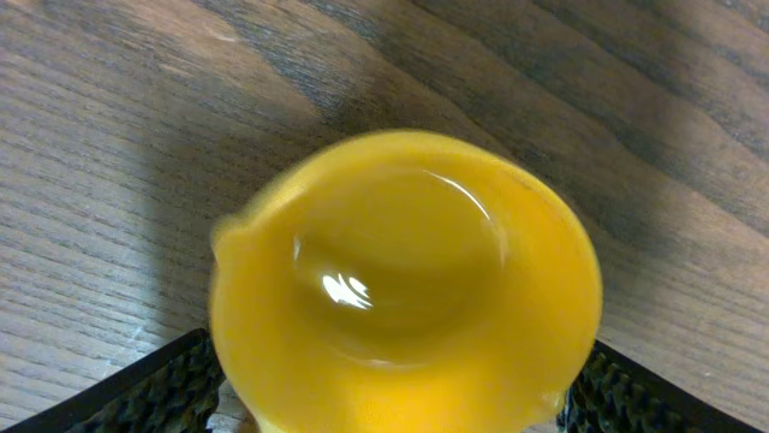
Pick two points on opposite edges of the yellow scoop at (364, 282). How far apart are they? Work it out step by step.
True size ~ 7.5 cm
Opposite edges: (213, 282), (600, 282)
Size in the image = 600 - 213 = 387 px
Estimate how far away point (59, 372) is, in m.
0.095
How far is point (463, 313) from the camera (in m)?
0.092
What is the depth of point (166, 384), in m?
0.075
